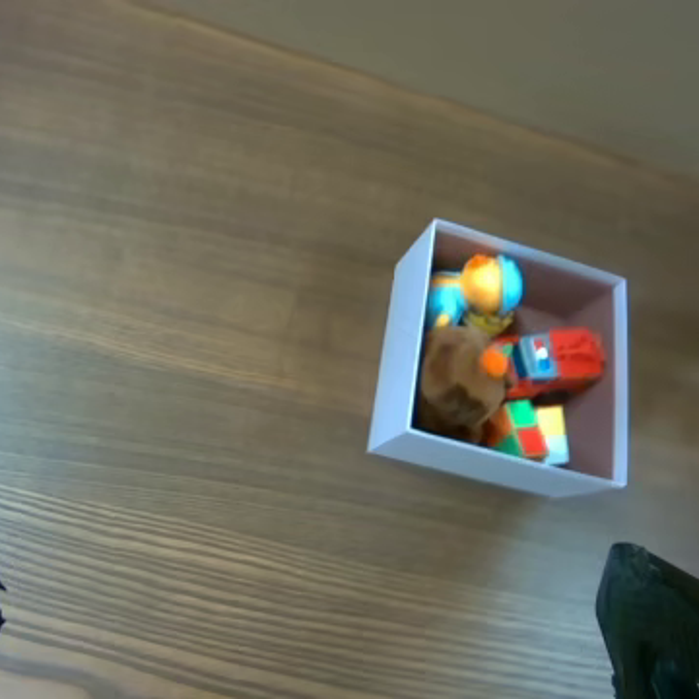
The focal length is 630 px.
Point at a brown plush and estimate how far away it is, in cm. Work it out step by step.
Position in the image: (459, 389)
Edge pixels: (454, 437), (470, 329)
Apparent size = sqrt((470 - 454)^2 + (437 - 329)^2) = 109 px
Real size: about 8.6 cm
Distance from the camera = focal length * real size / apparent size = 630 * 8.6 / 109 = 49.7 cm
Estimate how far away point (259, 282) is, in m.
0.581
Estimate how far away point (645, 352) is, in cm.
65.3
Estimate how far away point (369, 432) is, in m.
0.558
